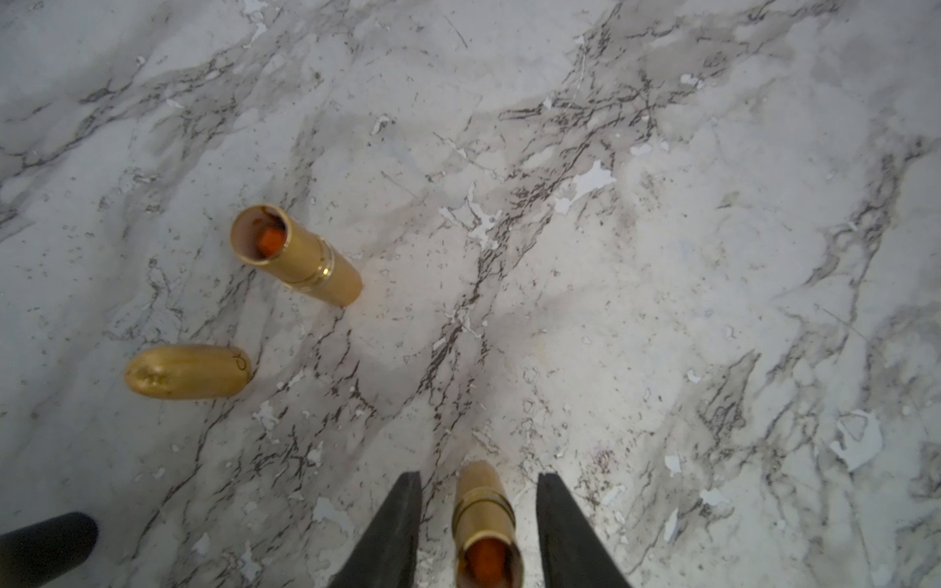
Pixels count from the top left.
(1) Do you know how far the fingertips are from the gold cap?
Solution: 0.100 m
